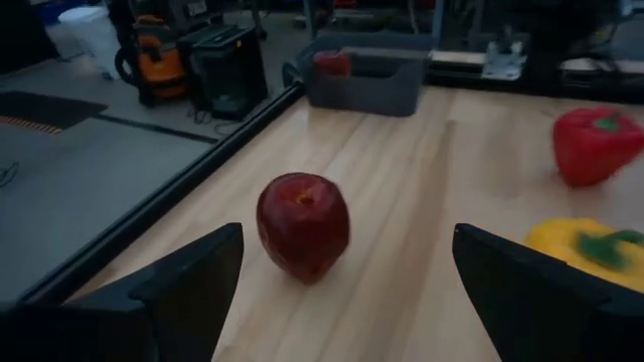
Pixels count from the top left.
To tow the red pepper at (598, 135) further from the centre of the photo, which side of it should the rope be tied to, right or left?
right
Seen from the camera, would moving leftward make the gripper's sideways miss of the yellow pepper at (600, 250) worse?
yes
If the yellow pepper at (600, 250) is the target, is a rightward correction in the camera view the wrong move?
no
Suppose someone at the camera is told the red pepper at (598, 135) is rightward of the apple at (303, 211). Were they told the truth?
yes
A time-of-flight sensor at the camera times light round trips. Which gives the longer round trip: the red pepper at (598, 135) or the yellow pepper at (600, 250)?
the red pepper
